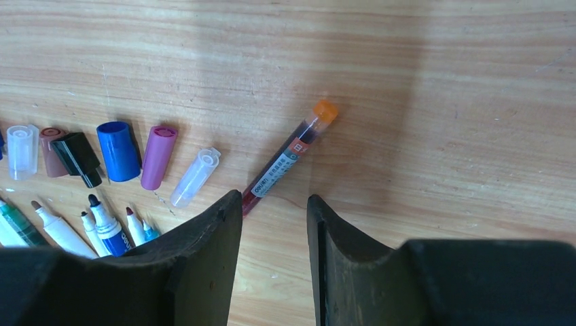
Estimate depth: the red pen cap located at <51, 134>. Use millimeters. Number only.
168
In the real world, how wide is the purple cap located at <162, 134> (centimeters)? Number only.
1.2
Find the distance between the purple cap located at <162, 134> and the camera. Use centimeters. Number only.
14.5
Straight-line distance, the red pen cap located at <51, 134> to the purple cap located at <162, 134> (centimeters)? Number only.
7.9
